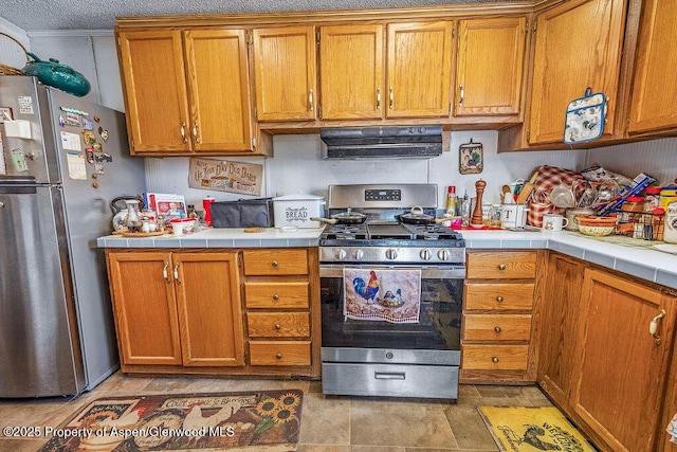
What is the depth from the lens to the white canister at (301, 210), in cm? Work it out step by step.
Edge pixels: (273, 210), (324, 210)
Actual span parallel to the image plane ≈ 35.5 cm
Apparent span = 324 - 273 = 51 px
Focal length ≈ 290 px
Distance from the camera = focal length * actual span / apparent span = 290 * 35.5 / 51 = 201.9 cm
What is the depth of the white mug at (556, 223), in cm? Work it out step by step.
Edge pixels: (542, 221), (568, 223)
Actual span parallel to the image plane ≈ 16.3 cm
Apparent span = sqrt((568 - 542)^2 + (223 - 221)^2) = 26 px
Distance from the camera = focal length * actual span / apparent span = 290 * 16.3 / 26 = 181.8 cm
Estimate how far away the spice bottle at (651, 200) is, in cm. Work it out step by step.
Edge pixels: (653, 185), (650, 212)
Actual span parallel to the image plane ≈ 14.0 cm
Apparent span = sqrt((653 - 650)^2 + (212 - 185)^2) = 27 px
Distance from the camera = focal length * actual span / apparent span = 290 * 14.0 / 27 = 150.4 cm
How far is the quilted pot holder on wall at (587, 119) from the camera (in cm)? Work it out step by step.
Edge pixels: (587, 87), (587, 142)
Actual span parallel to the image plane ≈ 29.0 cm
Apparent span = 142 - 87 = 55 px
Distance from the camera = focal length * actual span / apparent span = 290 * 29.0 / 55 = 152.9 cm
